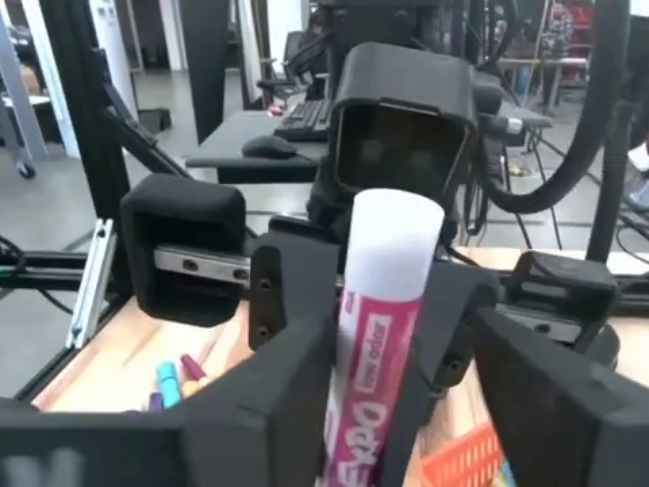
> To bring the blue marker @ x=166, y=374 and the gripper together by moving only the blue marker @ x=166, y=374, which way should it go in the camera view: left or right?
right
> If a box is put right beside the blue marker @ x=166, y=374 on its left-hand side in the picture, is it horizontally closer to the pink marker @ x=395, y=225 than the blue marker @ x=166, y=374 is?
no
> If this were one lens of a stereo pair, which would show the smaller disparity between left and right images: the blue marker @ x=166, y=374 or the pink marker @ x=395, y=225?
the blue marker
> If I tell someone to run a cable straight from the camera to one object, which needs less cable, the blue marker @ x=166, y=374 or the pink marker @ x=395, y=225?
the pink marker
